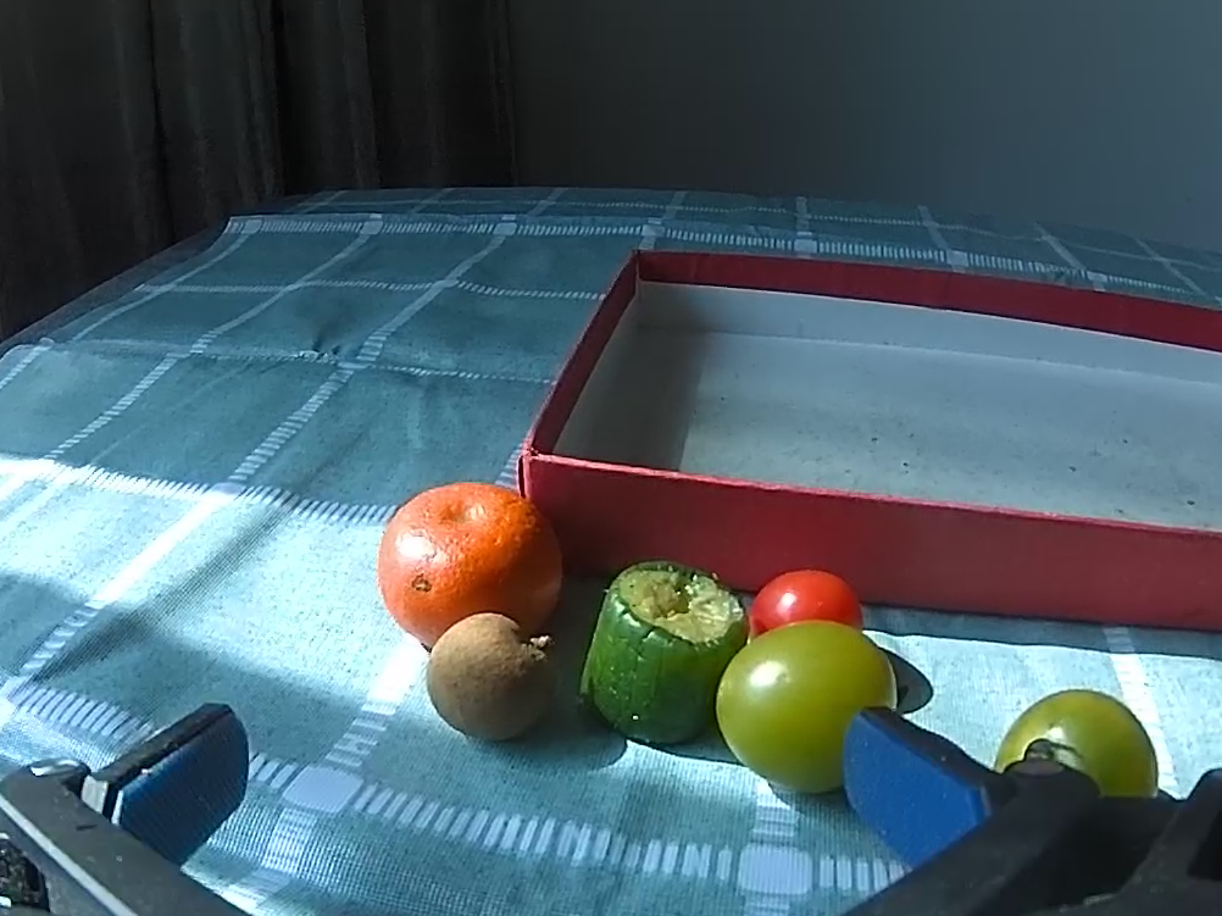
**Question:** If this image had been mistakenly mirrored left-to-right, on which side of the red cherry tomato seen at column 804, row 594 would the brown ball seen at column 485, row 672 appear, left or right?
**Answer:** Right

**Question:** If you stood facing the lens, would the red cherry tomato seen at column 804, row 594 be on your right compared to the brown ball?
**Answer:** No

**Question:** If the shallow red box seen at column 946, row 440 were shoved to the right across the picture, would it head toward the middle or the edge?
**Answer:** The edge

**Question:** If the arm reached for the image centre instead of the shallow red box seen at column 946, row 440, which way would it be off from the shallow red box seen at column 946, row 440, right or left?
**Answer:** Left

